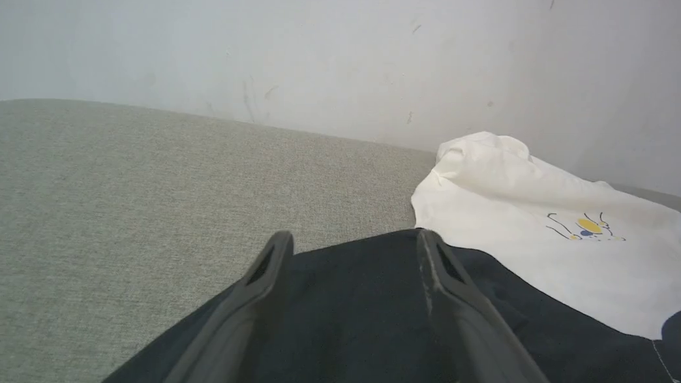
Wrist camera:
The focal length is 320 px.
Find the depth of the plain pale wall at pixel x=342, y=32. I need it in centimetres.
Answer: 46.2 cm
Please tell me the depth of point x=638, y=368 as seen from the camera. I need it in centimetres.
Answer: 17.6 cm
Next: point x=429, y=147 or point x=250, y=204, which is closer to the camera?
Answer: Point x=250, y=204
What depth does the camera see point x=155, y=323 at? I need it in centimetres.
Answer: 17.2 cm
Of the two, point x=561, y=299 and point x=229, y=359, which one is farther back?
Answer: Point x=561, y=299
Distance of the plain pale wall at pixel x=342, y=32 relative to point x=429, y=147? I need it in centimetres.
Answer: 23.9 cm
